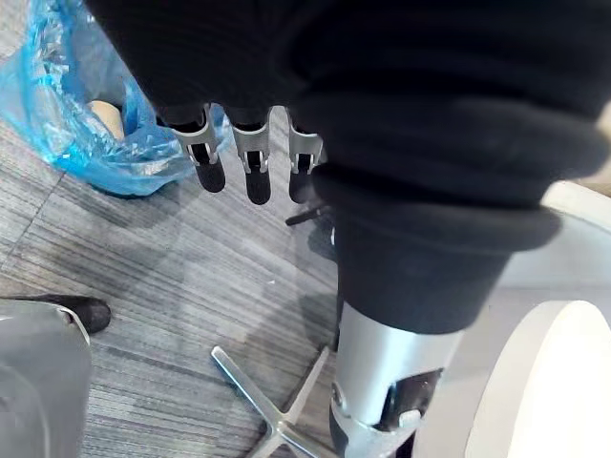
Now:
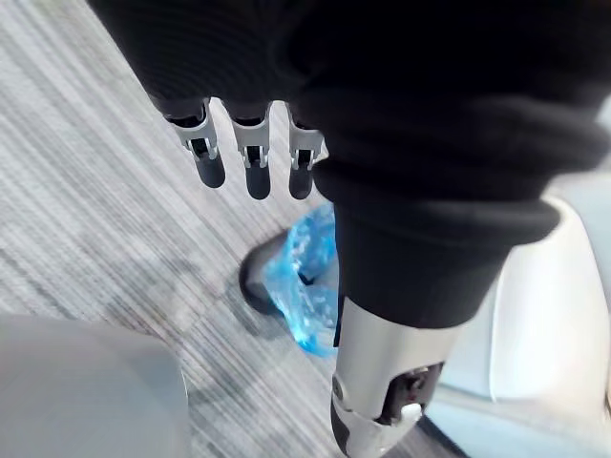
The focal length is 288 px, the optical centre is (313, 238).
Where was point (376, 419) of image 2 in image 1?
on the gripper
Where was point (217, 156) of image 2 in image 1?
on the gripper
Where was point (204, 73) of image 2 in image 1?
on the gripper
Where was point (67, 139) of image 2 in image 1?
out of view
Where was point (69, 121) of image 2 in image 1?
out of view
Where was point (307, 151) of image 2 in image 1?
on the gripper
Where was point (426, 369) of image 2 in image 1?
on the gripper
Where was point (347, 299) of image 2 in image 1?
on the gripper
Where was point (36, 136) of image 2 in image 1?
out of view
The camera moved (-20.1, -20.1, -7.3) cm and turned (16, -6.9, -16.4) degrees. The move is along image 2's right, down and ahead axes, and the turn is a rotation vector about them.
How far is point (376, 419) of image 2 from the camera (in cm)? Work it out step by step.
In image 1: it moves with the camera, so can't triangulate
Depth by eye ~ 9.7 cm
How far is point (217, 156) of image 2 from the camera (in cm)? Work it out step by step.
In image 1: it moves with the camera, so can't triangulate
Depth by eye ~ 16.9 cm
